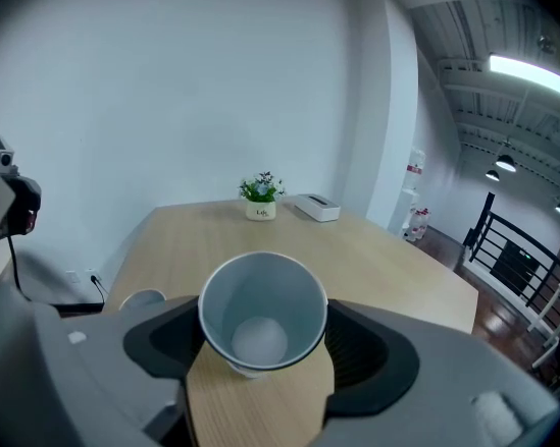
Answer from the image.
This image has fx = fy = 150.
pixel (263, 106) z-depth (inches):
26.1
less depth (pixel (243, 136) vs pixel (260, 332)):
pixel (260, 332)
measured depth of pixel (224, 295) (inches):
3.6
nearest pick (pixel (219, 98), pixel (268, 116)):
pixel (219, 98)
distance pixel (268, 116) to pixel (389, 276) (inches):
33.1
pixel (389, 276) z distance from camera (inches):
14.4
